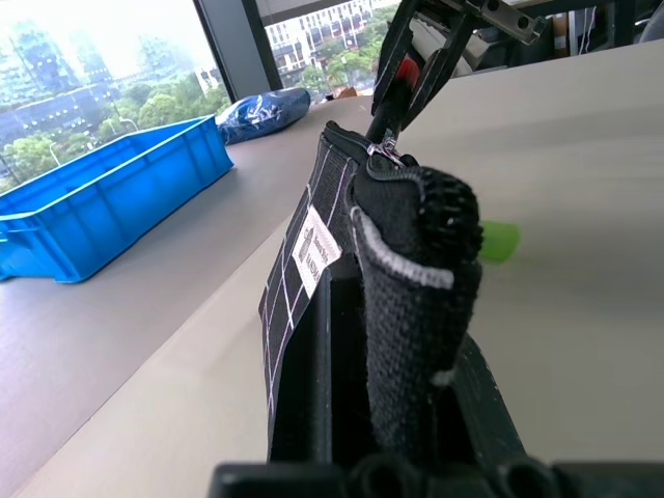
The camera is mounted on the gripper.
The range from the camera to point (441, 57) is 23 centimetres.
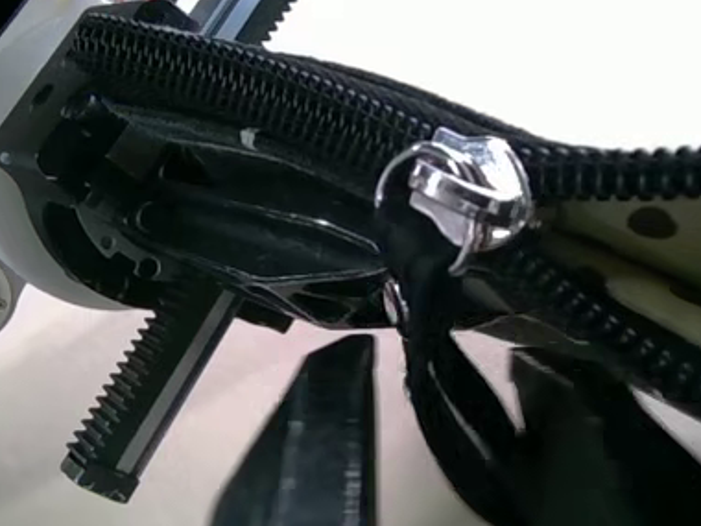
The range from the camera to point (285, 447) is 7 centimetres.
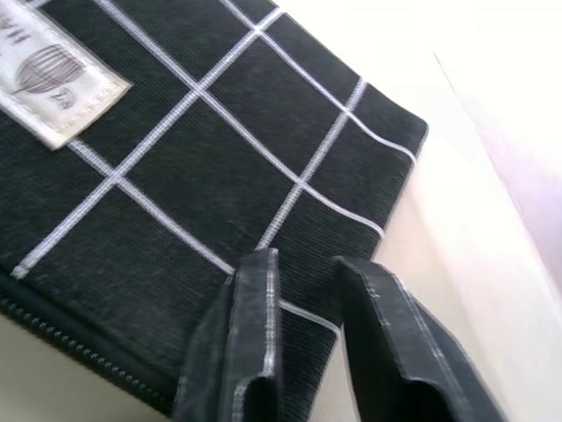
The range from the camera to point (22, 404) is 8 centimetres.
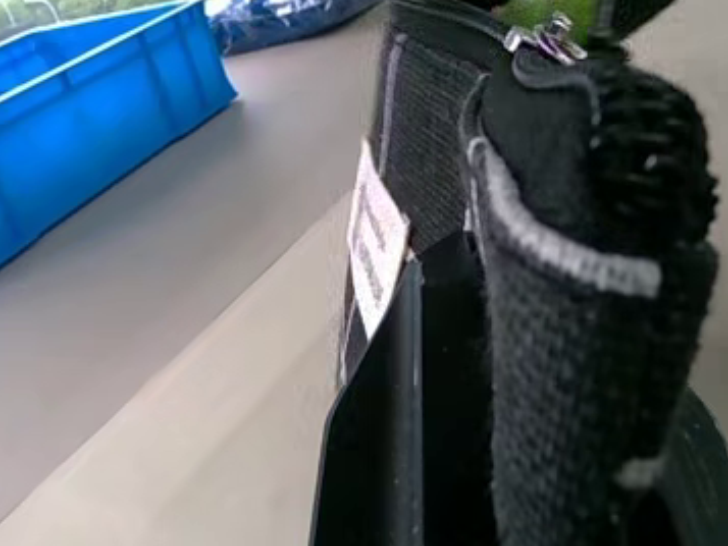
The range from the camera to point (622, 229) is 6 centimetres.
